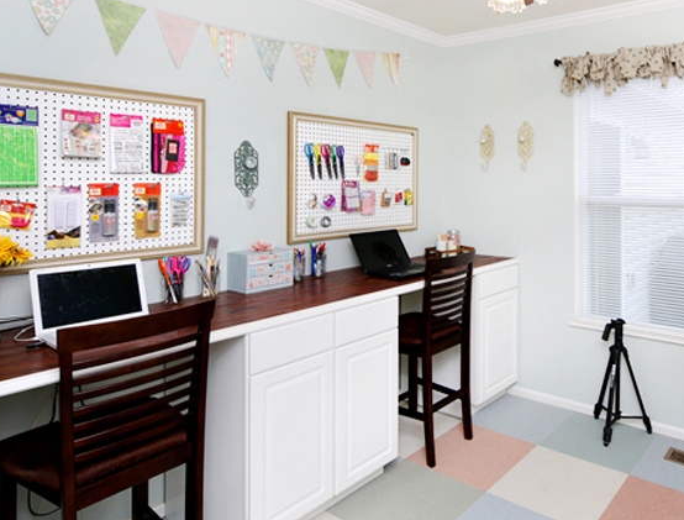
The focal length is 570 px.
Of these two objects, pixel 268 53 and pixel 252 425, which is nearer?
pixel 252 425

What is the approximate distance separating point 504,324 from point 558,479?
3.49 feet

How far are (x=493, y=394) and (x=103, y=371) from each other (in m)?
2.52

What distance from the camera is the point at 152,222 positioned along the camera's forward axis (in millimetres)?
2327

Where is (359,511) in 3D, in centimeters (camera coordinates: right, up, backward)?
(8, -107, -244)

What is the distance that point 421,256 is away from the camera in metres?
3.75

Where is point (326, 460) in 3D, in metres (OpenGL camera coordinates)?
(-0.06, -0.82, -2.36)

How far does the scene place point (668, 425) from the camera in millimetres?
3152

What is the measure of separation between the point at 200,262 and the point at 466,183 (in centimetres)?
207

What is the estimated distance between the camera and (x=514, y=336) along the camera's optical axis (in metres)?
3.65

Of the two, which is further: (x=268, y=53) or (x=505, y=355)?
(x=505, y=355)

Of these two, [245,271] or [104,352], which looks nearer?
[104,352]

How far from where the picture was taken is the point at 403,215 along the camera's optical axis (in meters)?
3.60

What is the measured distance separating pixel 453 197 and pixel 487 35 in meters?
1.06

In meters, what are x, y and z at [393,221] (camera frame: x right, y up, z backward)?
(0.32, 0.24, -3.53)

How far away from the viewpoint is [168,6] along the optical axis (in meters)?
2.33

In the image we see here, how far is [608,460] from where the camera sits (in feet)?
9.39

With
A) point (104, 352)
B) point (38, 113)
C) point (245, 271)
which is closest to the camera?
point (104, 352)

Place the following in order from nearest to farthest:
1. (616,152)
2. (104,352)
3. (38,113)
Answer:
(104,352) < (38,113) < (616,152)

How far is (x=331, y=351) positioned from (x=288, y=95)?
129cm

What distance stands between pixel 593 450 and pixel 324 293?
5.52 ft

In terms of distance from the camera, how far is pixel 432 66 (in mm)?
3799

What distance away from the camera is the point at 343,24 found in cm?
311
